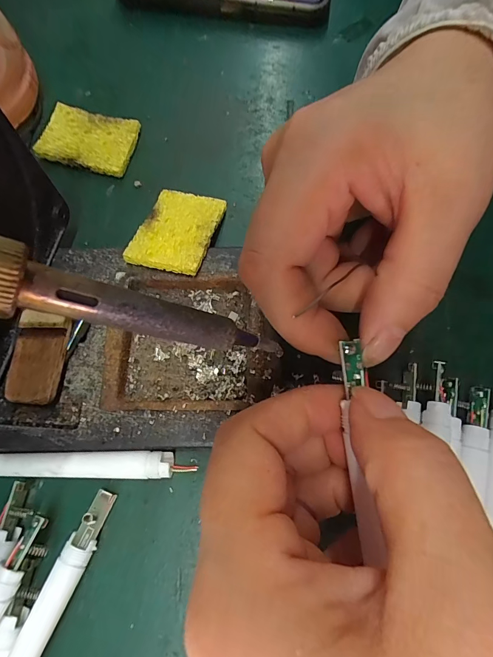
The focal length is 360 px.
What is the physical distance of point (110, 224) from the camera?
8.16 inches

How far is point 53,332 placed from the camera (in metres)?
0.163

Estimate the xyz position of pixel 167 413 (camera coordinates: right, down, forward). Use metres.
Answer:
(-0.035, 0.038, 0.160)

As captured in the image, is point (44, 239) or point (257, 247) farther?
point (44, 239)

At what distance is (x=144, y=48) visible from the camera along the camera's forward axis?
25.3cm

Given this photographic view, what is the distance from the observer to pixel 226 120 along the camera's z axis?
0.233 m

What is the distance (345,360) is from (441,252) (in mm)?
42

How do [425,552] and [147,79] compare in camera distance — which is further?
[147,79]

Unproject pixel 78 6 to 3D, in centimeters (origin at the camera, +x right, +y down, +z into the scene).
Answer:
(-12.8, -24.5, 27.1)

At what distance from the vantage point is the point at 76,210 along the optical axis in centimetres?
20.8

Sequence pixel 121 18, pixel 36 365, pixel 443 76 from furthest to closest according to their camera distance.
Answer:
pixel 121 18 > pixel 36 365 > pixel 443 76

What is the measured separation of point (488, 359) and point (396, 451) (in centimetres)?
13.6

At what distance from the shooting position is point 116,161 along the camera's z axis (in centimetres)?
21.3

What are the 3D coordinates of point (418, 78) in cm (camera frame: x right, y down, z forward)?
(6.6, -9.6, 13.6)

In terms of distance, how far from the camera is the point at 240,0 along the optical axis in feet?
0.815

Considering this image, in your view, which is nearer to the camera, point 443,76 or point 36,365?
point 443,76

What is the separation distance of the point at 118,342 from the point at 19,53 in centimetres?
18.4

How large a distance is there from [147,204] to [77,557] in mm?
179

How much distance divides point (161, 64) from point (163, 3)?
0.049m

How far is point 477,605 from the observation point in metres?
0.061

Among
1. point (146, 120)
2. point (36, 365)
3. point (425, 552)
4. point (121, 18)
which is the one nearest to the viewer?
point (425, 552)

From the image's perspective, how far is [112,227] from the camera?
20.7cm

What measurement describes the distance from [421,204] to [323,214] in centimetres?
3.0
